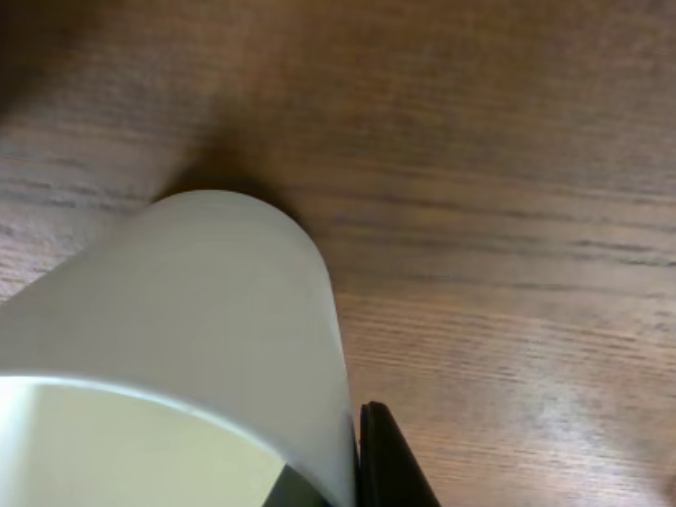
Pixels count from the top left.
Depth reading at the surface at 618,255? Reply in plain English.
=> Estimated at 14 cm.
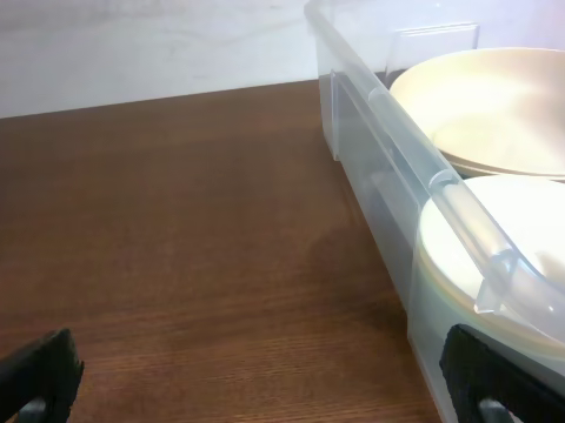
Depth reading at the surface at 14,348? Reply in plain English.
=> Estimated at 25 cm.
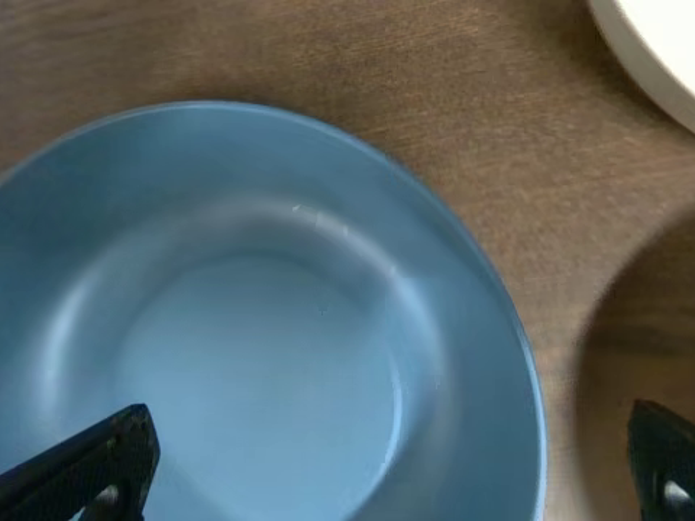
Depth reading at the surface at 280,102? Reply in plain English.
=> Estimated at 19 cm.
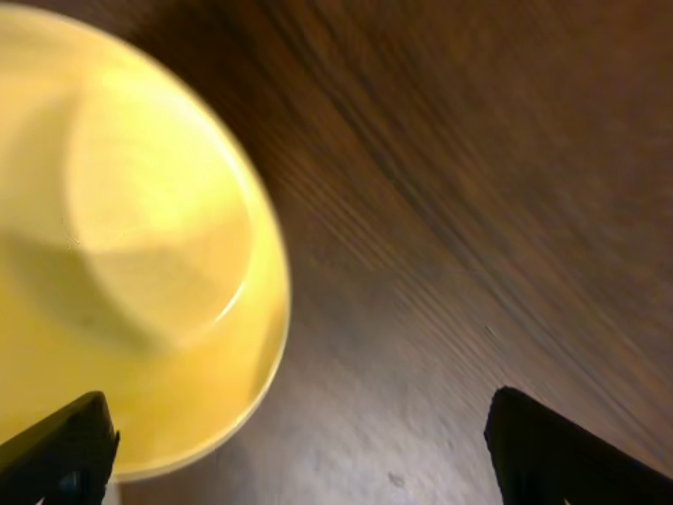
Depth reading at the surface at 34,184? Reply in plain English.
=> Estimated at 14 cm.
